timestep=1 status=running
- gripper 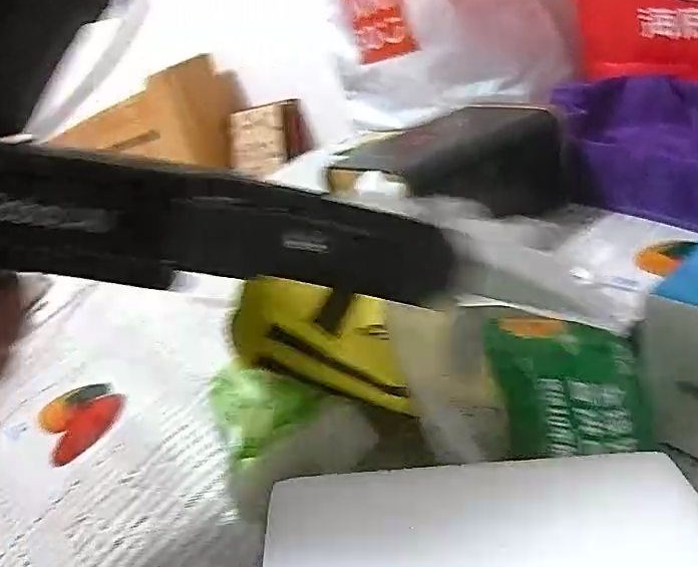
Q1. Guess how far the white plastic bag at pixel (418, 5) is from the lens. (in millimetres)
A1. 527mm

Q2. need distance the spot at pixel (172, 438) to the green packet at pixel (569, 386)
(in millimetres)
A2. 177mm

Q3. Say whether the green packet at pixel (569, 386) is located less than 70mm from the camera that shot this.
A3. No

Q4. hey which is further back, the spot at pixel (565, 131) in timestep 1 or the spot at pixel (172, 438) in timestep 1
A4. The spot at pixel (565, 131) in timestep 1

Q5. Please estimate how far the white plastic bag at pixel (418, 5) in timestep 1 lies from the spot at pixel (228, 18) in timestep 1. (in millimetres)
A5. 623mm

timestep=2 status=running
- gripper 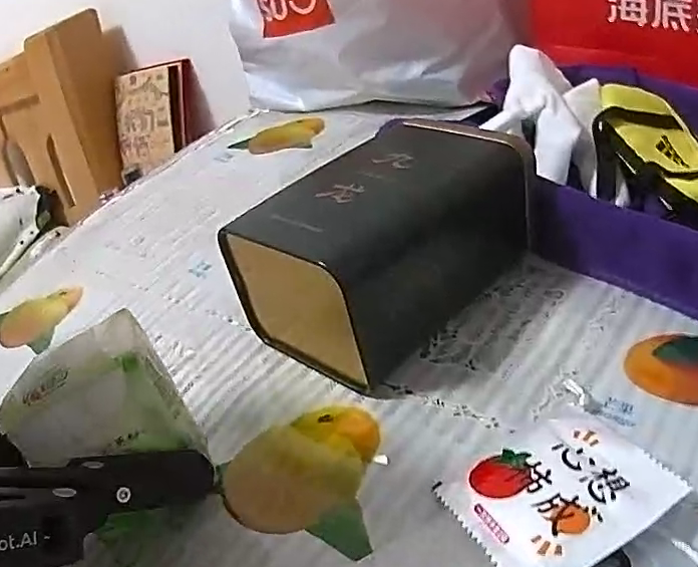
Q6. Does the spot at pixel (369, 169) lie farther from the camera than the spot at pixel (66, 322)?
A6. No

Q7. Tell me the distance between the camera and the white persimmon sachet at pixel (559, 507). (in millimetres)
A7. 166mm

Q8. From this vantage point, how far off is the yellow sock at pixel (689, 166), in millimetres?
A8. 305mm

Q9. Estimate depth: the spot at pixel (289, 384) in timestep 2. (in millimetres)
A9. 260mm

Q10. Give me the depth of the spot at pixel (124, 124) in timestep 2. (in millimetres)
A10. 937mm

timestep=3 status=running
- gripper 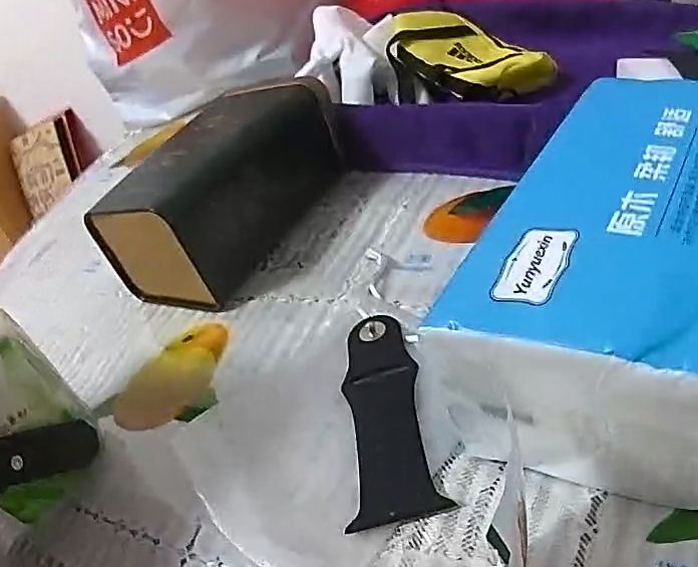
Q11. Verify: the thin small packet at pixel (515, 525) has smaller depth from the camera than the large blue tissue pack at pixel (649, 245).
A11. Yes

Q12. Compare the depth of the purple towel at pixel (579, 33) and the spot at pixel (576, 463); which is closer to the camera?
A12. The spot at pixel (576, 463)

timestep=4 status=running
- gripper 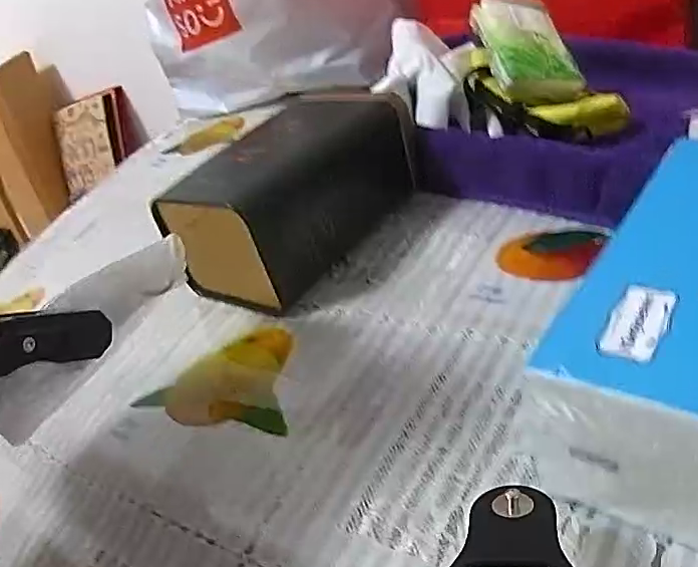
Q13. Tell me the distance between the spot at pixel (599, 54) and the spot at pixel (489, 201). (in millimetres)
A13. 206mm

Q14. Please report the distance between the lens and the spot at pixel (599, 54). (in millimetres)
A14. 433mm

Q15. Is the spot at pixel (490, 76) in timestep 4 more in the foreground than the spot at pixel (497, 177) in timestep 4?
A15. No

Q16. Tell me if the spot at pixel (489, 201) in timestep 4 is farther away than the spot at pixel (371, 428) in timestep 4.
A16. Yes

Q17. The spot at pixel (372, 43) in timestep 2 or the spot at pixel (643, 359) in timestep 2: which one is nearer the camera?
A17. The spot at pixel (643, 359) in timestep 2

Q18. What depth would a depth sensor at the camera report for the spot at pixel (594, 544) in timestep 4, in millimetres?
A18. 157mm

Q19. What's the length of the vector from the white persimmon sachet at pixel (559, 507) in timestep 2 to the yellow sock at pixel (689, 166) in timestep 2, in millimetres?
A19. 231mm

